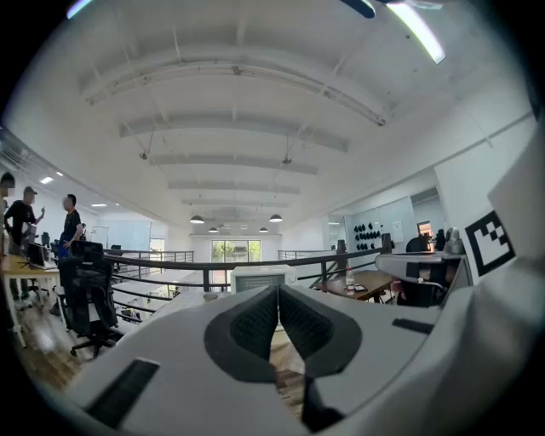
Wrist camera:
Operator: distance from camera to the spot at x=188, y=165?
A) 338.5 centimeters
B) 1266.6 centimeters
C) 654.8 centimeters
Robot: A) 338.5 centimeters
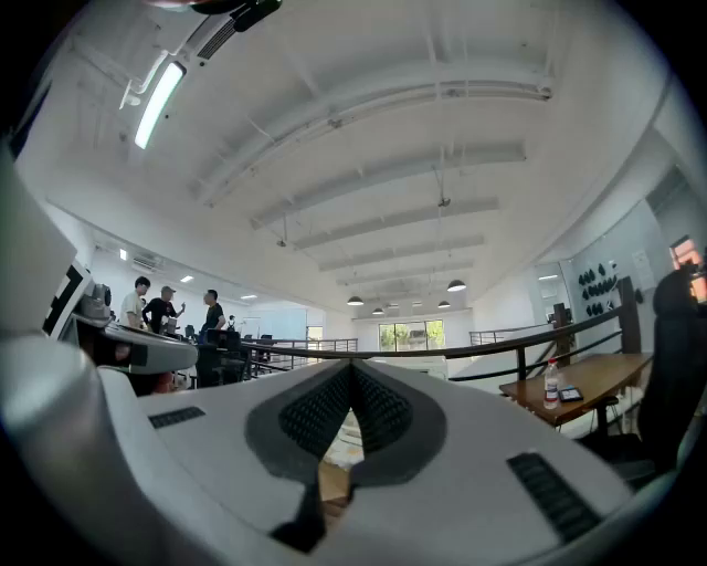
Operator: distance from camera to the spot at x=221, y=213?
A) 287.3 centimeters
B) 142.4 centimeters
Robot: A) 287.3 centimeters
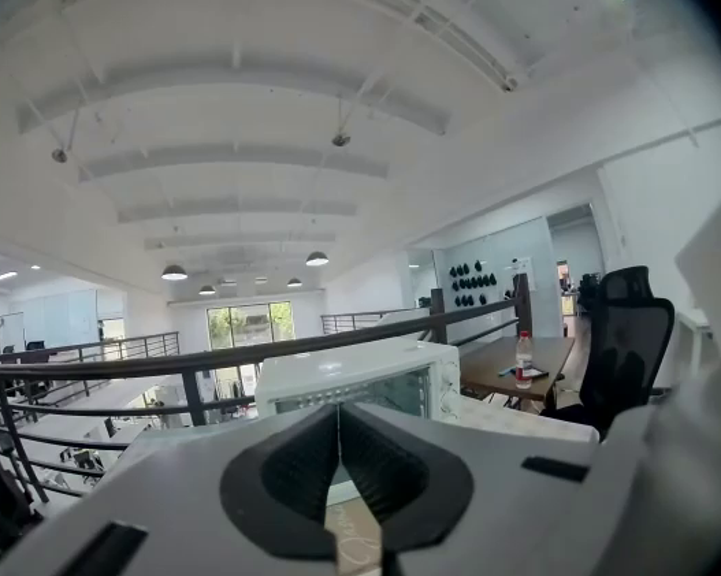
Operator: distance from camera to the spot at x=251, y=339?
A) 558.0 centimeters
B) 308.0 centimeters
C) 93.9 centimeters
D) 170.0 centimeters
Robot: A) 558.0 centimeters
